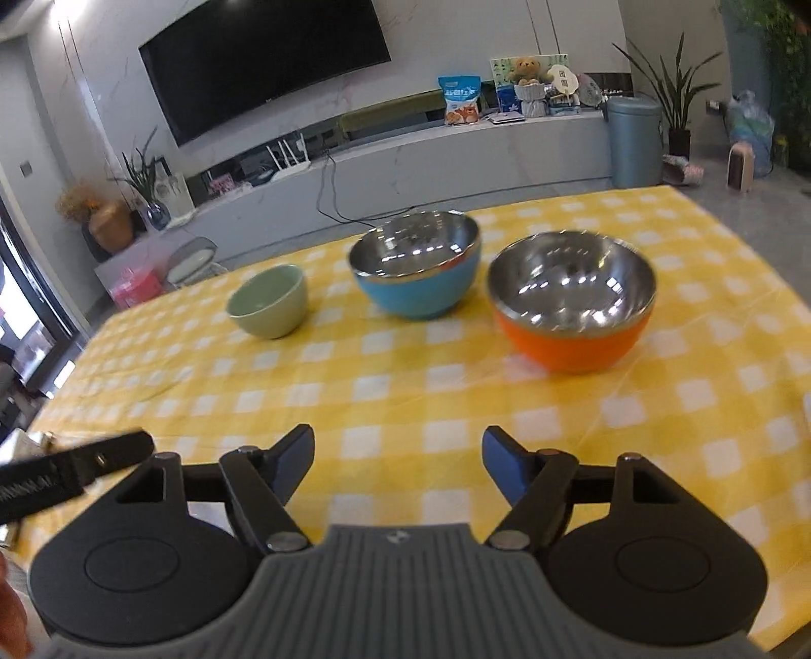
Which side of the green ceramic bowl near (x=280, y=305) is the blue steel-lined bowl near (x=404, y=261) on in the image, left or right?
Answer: right
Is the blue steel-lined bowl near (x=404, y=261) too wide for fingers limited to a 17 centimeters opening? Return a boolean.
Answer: false
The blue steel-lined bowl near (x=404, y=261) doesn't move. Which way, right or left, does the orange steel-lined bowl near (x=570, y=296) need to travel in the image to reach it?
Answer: left
